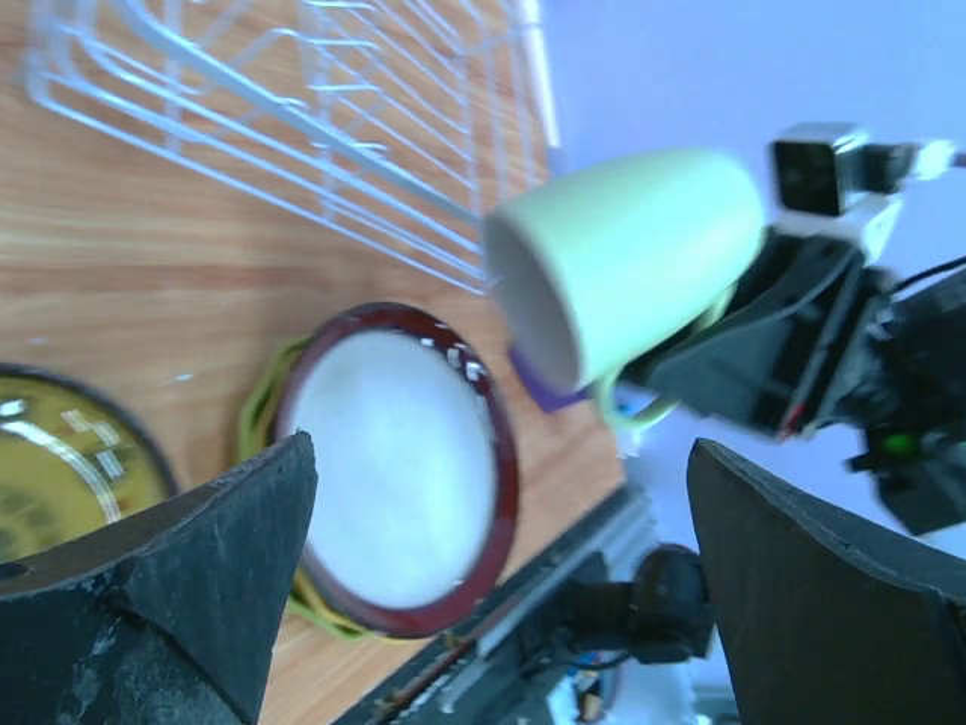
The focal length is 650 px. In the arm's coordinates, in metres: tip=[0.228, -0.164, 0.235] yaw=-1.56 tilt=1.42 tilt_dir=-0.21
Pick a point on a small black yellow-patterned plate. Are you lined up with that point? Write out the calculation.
Small black yellow-patterned plate: pixel (3, 461)
Where the gripper would land if lowered straight down: (43, 532)
Error right in the picture ≈ -0.026 m
Error up in the picture ≈ 0.022 m
Picture right, in the arm's axes = (cos(yaw), sin(yaw)) = (cos(-1.56), sin(-1.56)) = (0.011, -1.000)
Picture up, in the arm's axes = (-sin(yaw), cos(yaw)) = (1.000, 0.011)
Move = error right × picture right + error up × picture up = -0.026 × (0.011, -1.000) + 0.022 × (1.000, 0.011) = (0.022, 0.026) m
New position = tip + move = (0.228, -0.164) + (0.022, 0.026) = (0.250, -0.138) m
Distance to move = √(0.022² + 0.026²) = 0.034 m
Lined up (within 0.02 m)? 0.034 ≥ 0.02, so no
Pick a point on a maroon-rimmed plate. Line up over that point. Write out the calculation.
Maroon-rimmed plate: pixel (390, 396)
Where the gripper would land if lowered straight down: (43, 532)
Error right in the picture ≈ 0.157 m
Error up in the picture ≈ 0.105 m
Picture right, in the arm's axes = (cos(yaw), sin(yaw)) = (cos(-1.56), sin(-1.56)) = (0.011, -1.000)
Picture up, in the arm's axes = (-sin(yaw), cos(yaw)) = (1.000, 0.011)
Move = error right × picture right + error up × picture up = 0.157 × (0.011, -1.000) + 0.105 × (1.000, 0.011) = (0.107, -0.156) m
New position = tip + move = (0.228, -0.164) + (0.107, -0.156) = (0.335, -0.320) m
Distance to move = √(0.107² + (-0.156)²) = 0.189 m
Lined up to begin with (within 0.02 m)? 0.189 ≥ 0.02, so no
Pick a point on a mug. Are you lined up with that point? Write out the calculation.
Mug: pixel (621, 248)
Where the gripper would land if lowered straight down: (43, 532)
Error right in the picture ≈ 0.076 m
Error up in the picture ≈ 0.096 m
Picture right, in the arm's axes = (cos(yaw), sin(yaw)) = (cos(-1.56), sin(-1.56)) = (0.011, -1.000)
Picture up, in the arm's axes = (-sin(yaw), cos(yaw)) = (1.000, 0.011)
Move = error right × picture right + error up × picture up = 0.076 × (0.011, -1.000) + 0.096 × (1.000, 0.011) = (0.097, -0.075) m
New position = tip + move = (0.228, -0.164) + (0.097, -0.075) = (0.325, -0.239) m
Distance to move = √(0.097² + (-0.075)²) = 0.123 m
Lined up (within 0.02 m)? 0.123 ≥ 0.02, so no
